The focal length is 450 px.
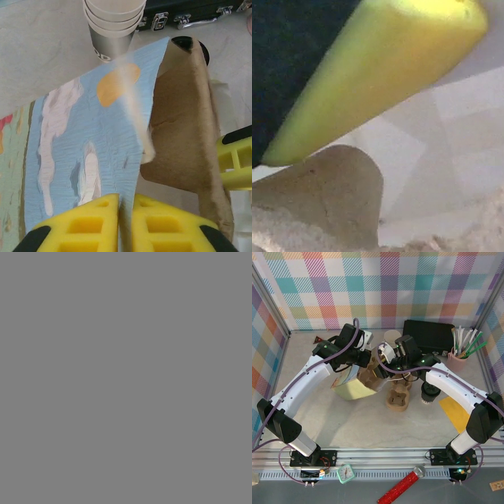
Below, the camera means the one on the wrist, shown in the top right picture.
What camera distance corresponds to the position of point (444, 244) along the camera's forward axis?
6.9 centimetres

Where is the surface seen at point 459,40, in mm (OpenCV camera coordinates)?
(12, -12, 64)

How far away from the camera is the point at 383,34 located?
0.164ft

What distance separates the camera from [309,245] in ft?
0.23

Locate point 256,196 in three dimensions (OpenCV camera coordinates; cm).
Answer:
(-2.1, 1.2, 8.0)

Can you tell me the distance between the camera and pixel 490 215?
0.07 m

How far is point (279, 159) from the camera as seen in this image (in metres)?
0.07

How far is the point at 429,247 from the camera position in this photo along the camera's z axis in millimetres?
69

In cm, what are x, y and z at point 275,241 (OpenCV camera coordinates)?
(-1.6, 1.8, 7.2)

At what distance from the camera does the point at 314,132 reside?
66 mm

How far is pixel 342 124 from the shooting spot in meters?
0.07

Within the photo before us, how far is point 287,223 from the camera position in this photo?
0.240 feet
